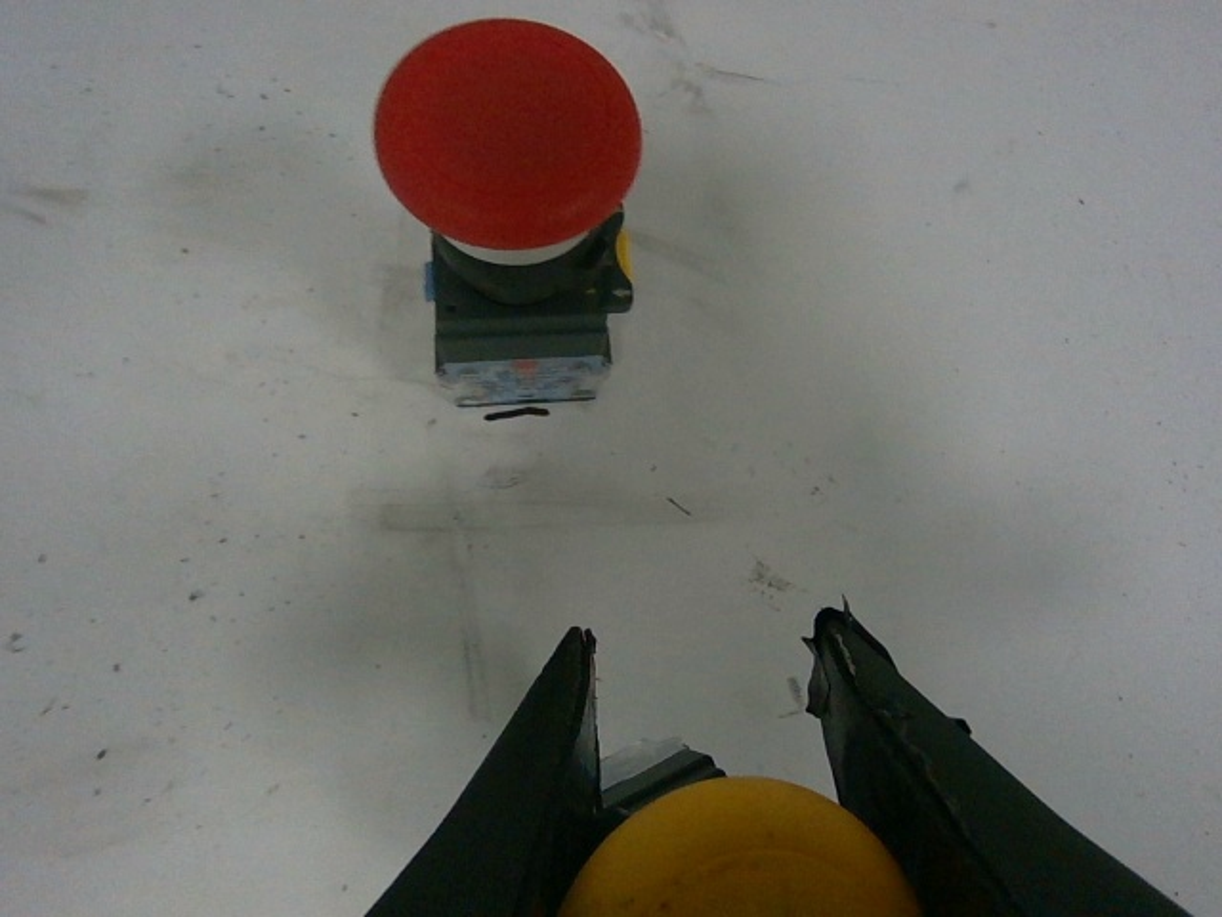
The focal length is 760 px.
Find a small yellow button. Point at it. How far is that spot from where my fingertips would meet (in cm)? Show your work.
Where the fingertips would meet: pixel (671, 638), depth ≈ 10.0 cm
Small yellow button: pixel (745, 851), depth ≈ 7.0 cm
Ahead = object depth - fingertip depth = 7.0 - 10.0 = -3.0 cm
Right of the fingertips ≈ 0.4 cm
Down from the fingertips ≈ 1.3 cm
Distance = √(ahead² + right² + down²) = √((-3.0)² + 0.4² + 1.3²) = 3.3 cm
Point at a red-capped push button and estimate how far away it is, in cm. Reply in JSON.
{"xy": [506, 134], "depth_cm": 10.9}
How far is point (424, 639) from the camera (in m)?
0.160
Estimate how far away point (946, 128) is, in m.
0.209
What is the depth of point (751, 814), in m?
0.072
